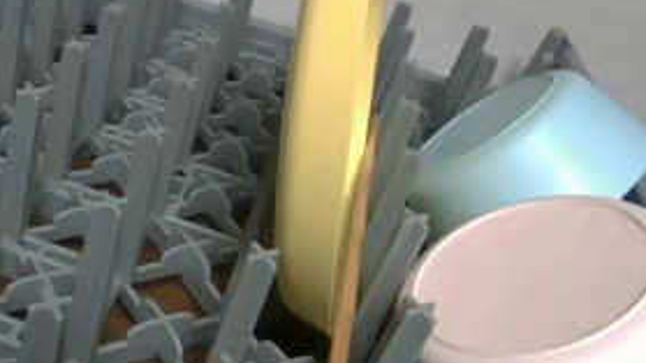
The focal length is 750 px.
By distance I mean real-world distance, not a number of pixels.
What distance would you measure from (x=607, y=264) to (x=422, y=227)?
0.204 ft

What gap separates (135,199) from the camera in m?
0.36

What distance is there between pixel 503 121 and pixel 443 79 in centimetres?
23.5

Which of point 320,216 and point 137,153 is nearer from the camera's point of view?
point 320,216

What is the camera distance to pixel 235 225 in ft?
1.27

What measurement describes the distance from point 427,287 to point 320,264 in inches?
2.23

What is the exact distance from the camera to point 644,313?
249 millimetres

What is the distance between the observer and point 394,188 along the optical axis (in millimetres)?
339

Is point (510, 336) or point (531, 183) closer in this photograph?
point (510, 336)

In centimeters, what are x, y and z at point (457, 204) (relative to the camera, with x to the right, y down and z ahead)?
(5.8, 1.0, 35.6)

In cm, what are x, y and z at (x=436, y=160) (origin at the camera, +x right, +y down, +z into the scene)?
(5.2, -1.0, 37.8)

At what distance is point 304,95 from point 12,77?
238 millimetres

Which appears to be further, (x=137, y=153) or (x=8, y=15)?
(x=8, y=15)

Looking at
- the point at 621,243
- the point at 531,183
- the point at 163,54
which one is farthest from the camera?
the point at 163,54

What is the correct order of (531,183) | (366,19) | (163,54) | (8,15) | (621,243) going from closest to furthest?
1. (366,19)
2. (621,243)
3. (531,183)
4. (8,15)
5. (163,54)

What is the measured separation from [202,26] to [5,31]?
0.17m

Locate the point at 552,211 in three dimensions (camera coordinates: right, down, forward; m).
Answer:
(0.083, 0.011, 0.302)

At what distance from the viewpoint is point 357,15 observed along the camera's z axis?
0.781ft

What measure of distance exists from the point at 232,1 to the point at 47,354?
0.36m

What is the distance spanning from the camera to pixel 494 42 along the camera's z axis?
61.7cm

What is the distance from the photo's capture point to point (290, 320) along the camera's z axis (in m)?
0.34

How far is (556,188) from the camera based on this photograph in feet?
1.11

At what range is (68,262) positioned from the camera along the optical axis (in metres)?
0.32
